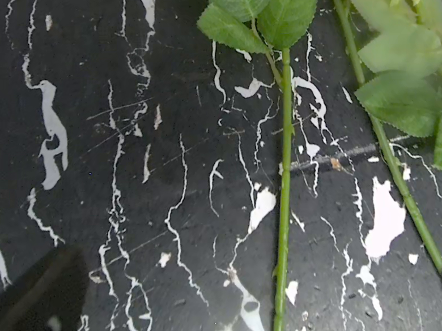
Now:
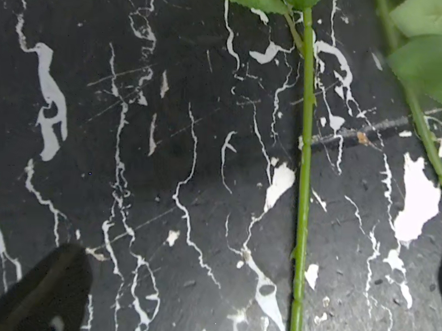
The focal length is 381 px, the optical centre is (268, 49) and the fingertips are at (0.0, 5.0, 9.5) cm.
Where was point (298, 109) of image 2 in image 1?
[279, 138]
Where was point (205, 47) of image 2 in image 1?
[195, 83]
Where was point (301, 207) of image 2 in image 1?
[281, 228]
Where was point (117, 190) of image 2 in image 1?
[113, 216]
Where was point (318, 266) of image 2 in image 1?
[297, 282]
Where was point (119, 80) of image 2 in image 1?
[116, 113]
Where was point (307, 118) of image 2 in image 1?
[286, 146]
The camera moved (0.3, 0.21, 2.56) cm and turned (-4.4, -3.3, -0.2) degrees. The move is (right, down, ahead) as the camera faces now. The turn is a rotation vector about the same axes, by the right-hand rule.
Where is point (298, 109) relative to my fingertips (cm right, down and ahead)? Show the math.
In image 1: (279, 138)
Lens distortion: small
With the camera's turn undone = (279, 138) rotated by (4.4, 3.3, 0.2) degrees = (300, 108)
Parallax in x = 300 − 298 = 2 px, too small to triangulate
Depth ≈ 19.9 cm
Right of the camera ≈ 1.6 cm
Down from the camera ≈ 2.9 cm
From the fingertips = (right, down, depth) − fingertips = (1.6, 2.9, 19.9) − (0.0, 5.0, 9.5) = (1.6, -2.1, 10.4) cm
Would the fingertips close on that exact spot? no
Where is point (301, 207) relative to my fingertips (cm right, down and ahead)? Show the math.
In image 1: (281, 228)
Lens distortion: small, but non-square pixels can throw off triangulation
Depth ≈ 18.4 cm
Right of the camera ≈ 1.6 cm
Down from the camera ≈ 7.2 cm
From the fingertips = (right, down, depth) − fingertips = (1.6, 7.2, 18.4) − (0.0, 5.0, 9.5) = (1.6, 2.2, 8.9) cm
Would the fingertips close on that exact spot? no
